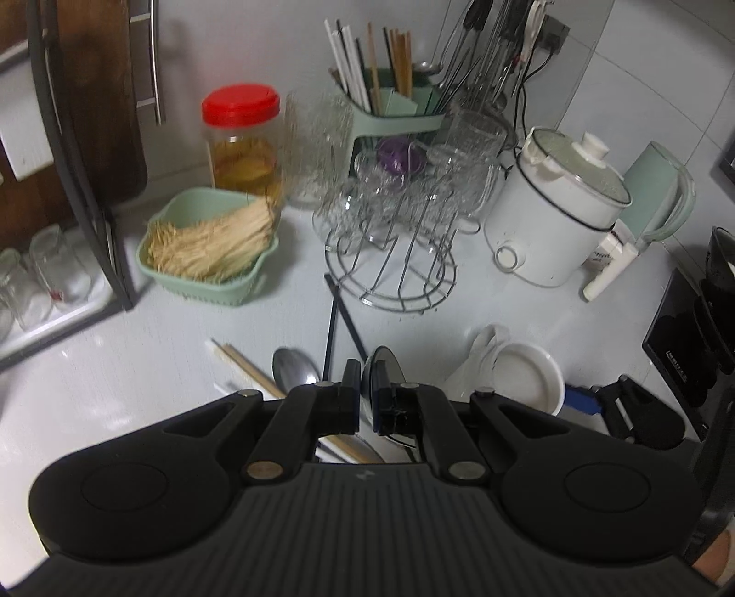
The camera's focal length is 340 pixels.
**Question:** Checking: how far is pixel x=408, y=201 from my camera right now, in millimeters? Number only.
**Answer:** 397

**Question:** What's the depth to pixel x=232, y=117, in millimeters? Number only.
**Answer:** 312

**Question:** Tell me if pixel x=392, y=193 is beyond 600 mm from the camera.
**Answer:** No.

